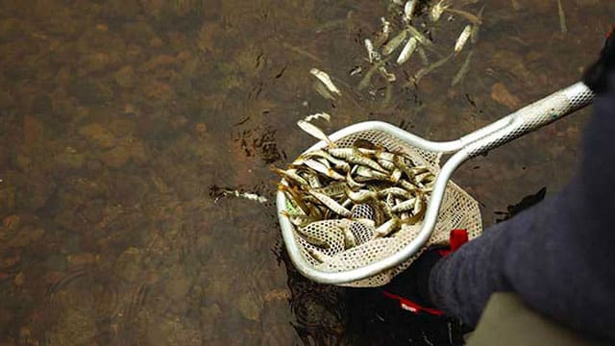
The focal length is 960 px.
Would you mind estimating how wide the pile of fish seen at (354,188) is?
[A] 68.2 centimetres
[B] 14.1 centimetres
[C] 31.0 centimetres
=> [C] 31.0 centimetres
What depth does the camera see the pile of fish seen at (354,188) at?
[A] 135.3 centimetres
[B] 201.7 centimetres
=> [B] 201.7 centimetres
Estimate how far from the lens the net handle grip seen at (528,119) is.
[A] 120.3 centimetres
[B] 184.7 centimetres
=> [B] 184.7 centimetres
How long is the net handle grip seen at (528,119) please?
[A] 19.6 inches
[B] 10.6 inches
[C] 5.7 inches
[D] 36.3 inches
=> [B] 10.6 inches
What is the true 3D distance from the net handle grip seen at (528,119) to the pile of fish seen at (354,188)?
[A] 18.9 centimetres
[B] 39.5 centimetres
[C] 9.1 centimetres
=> [B] 39.5 centimetres
